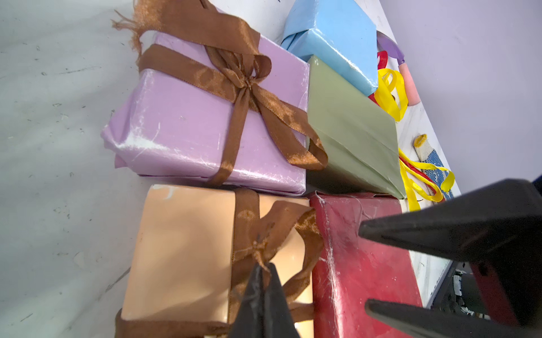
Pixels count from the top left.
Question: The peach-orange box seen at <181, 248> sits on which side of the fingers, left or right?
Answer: left

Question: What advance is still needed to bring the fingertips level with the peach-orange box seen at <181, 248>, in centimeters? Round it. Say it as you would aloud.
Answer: two centimetres

